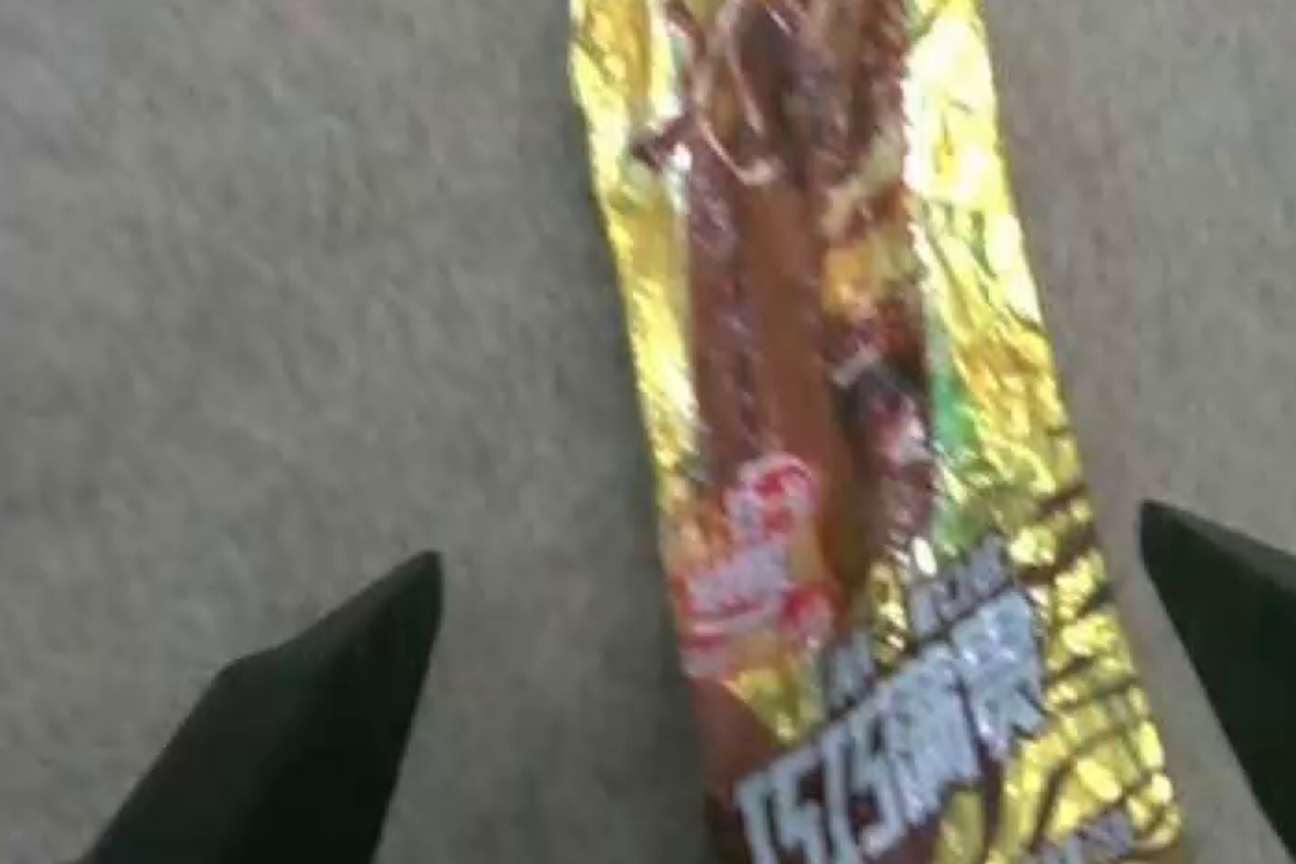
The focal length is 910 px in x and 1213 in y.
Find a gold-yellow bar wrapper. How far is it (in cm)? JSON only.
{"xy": [872, 483], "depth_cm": 13.7}
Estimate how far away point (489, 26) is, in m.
0.15
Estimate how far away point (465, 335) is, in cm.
14.5
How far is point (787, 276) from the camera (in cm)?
13.9
